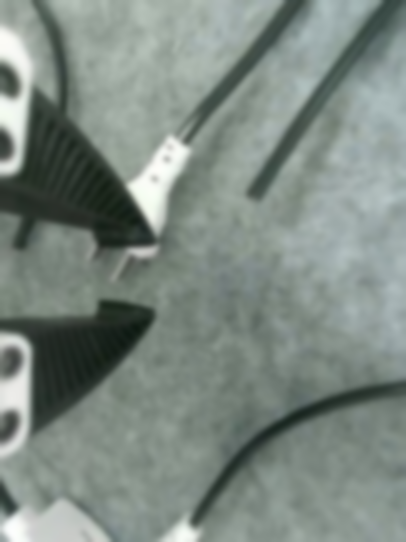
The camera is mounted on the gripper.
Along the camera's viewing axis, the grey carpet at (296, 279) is 12.8 cm out.
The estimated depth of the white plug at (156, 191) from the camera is 12.5 cm.
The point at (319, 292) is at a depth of 12.7 cm.
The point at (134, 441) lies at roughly 14.6 cm from the camera.
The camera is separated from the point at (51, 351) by 8.7 cm.
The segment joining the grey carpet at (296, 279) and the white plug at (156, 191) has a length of 5.5 cm.
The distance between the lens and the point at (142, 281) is 14.3 cm.
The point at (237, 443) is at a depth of 13.6 cm.
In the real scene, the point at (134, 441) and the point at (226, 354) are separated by 5.1 cm, point to point.
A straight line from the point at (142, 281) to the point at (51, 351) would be 5.9 cm long.
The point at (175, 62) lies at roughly 13.6 cm from the camera.
